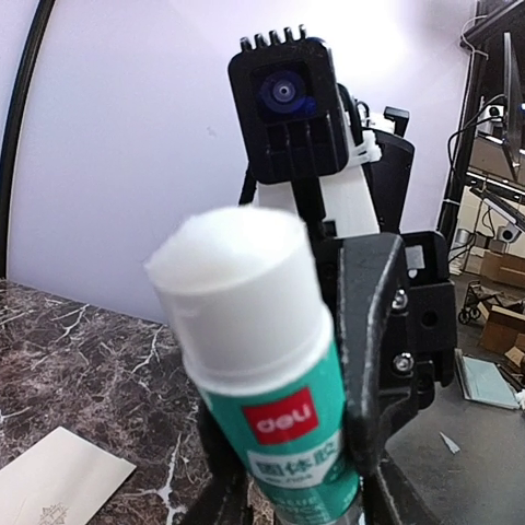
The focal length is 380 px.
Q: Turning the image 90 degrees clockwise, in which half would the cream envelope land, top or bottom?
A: Top.
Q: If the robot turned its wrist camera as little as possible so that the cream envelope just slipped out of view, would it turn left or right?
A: Right.
